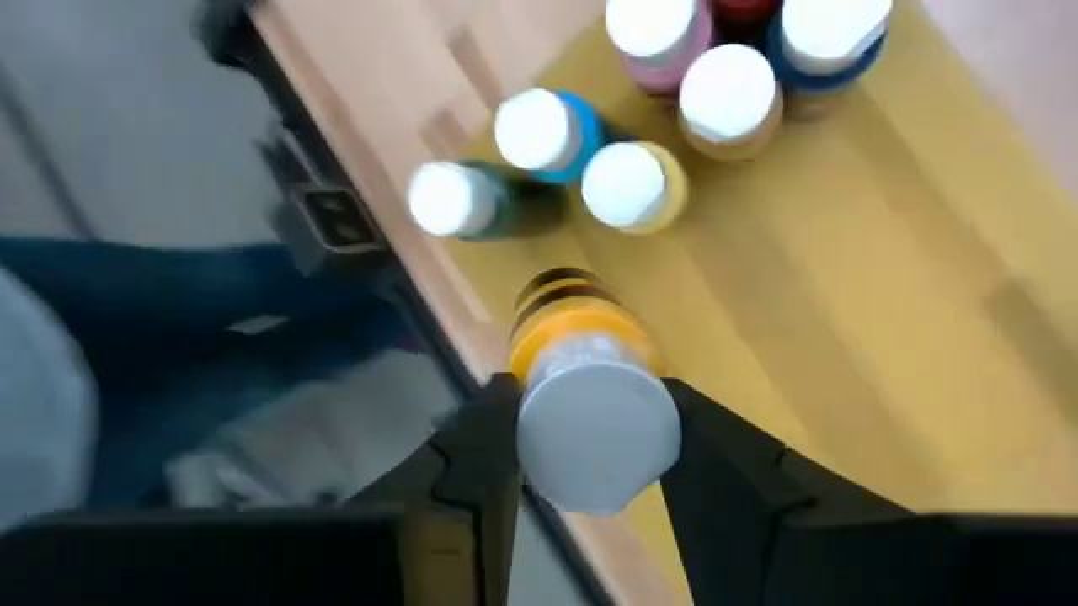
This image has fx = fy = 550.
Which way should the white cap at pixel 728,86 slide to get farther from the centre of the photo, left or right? Right
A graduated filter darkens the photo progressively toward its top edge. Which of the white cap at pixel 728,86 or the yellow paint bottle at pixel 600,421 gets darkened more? The white cap
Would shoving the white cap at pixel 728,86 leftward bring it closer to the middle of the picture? Yes
